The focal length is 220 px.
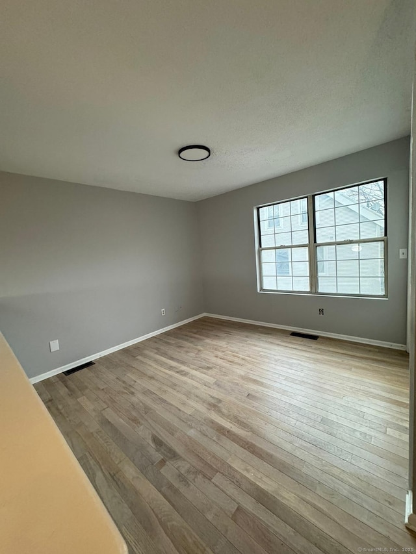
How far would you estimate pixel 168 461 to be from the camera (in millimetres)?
1523

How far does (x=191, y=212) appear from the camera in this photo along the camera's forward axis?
475 centimetres

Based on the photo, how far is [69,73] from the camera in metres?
1.35

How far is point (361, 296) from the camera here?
3047 mm

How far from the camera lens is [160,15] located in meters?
1.08

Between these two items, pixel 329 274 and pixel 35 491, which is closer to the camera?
pixel 35 491

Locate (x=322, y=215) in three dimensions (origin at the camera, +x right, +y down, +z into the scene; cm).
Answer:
(172, -92, 333)

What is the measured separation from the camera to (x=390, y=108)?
193 cm

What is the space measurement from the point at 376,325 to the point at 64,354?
4.14m

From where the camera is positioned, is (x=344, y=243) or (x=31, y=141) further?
(x=344, y=243)

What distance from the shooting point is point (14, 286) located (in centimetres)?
259

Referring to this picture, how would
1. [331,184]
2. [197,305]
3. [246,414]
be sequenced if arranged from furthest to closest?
1. [197,305]
2. [331,184]
3. [246,414]

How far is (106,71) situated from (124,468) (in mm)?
2557

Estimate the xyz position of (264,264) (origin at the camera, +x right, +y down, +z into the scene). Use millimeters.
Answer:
(1039, -228, 4078)

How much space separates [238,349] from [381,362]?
65.9 inches

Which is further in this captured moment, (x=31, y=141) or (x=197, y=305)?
(x=197, y=305)

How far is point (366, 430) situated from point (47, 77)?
10.7 feet

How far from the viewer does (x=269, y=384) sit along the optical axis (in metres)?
2.30

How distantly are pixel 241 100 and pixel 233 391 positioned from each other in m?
2.57

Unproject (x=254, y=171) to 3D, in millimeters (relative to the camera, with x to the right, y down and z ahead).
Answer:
(688, -1558, 3266)

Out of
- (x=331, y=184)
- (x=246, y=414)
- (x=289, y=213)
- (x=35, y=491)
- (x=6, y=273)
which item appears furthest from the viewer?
(x=289, y=213)

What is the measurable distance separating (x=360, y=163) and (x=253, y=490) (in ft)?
11.7

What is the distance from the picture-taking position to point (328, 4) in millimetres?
1093
